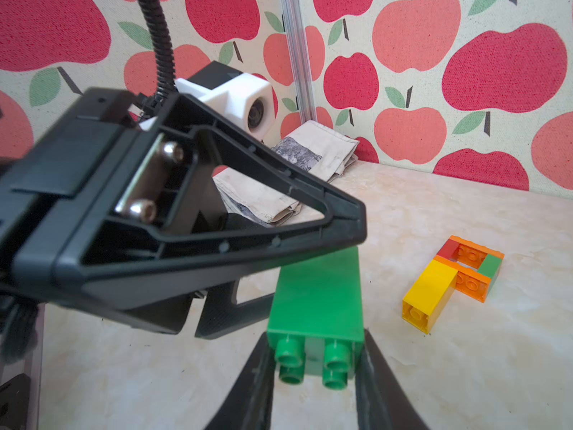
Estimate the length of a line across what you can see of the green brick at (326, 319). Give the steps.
Real size ≈ 3.3 cm
Opposite edges: (268, 323), (362, 317)
Size in the image = sqrt((362 - 268)^2 + (323 - 317)^2) = 94 px
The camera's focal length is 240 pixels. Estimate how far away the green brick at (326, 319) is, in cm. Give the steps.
Depth = focal length * real size / size in the image = 240 * 3.3 / 94 = 8.4 cm
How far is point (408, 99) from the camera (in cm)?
56.3
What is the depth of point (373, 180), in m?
0.616
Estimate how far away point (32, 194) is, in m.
0.067
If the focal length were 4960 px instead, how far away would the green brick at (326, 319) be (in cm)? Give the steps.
Depth = focal length * real size / size in the image = 4960 * 3.3 / 94 = 174.1 cm
